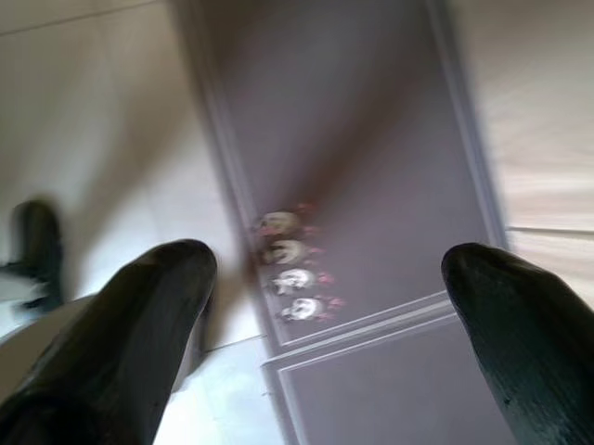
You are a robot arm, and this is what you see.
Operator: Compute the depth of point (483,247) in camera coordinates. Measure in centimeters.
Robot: Around 9 centimeters
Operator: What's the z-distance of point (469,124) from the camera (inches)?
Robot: Around 23 inches
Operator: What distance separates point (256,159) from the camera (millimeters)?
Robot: Around 595 millimeters
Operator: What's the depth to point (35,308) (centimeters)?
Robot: Around 59 centimeters
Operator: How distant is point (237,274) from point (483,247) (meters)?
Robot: Around 0.55 meters
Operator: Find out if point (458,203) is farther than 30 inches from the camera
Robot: No
